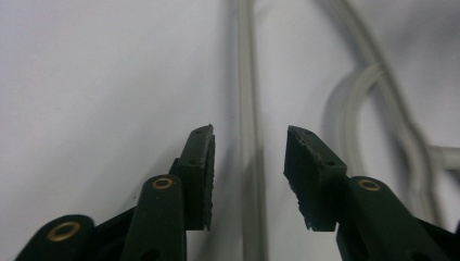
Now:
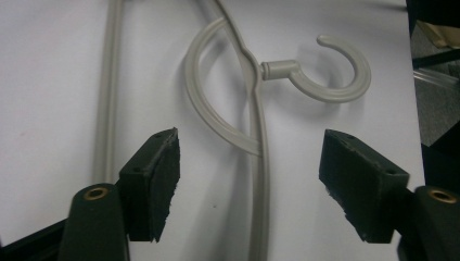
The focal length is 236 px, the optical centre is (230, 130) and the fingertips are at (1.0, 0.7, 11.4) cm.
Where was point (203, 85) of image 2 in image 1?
[359, 139]
